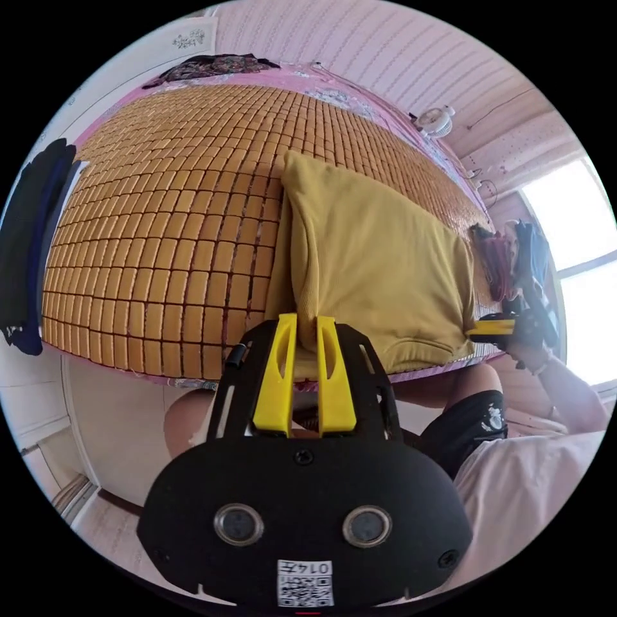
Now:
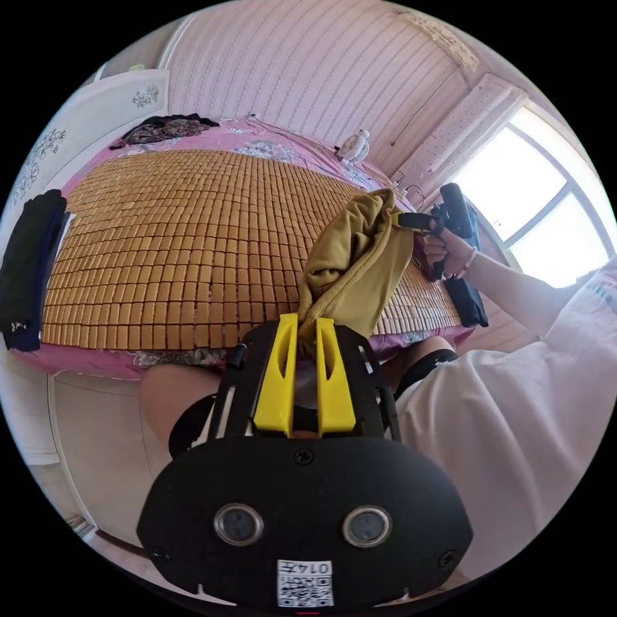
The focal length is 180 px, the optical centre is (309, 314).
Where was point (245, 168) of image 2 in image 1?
[322, 115]
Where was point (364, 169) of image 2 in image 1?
[439, 146]
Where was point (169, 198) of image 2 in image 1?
[223, 136]
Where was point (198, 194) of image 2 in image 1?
[266, 136]
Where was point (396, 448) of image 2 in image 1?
on the gripper
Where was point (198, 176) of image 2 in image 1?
[264, 113]
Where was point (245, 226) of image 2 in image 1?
hidden
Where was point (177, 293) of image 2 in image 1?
[239, 293]
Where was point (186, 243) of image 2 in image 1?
[252, 207]
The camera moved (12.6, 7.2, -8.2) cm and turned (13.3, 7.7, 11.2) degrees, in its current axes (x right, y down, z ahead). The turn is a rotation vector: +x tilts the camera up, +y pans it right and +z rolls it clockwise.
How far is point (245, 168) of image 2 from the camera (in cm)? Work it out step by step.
Same point in image 1: (322, 115)
Lens distortion: too large to triangulate
Estimated depth: about 51.3 cm
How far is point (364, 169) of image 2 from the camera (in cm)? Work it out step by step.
Same point in image 1: (439, 146)
Lens distortion: too large to triangulate
Estimated depth: about 120.0 cm
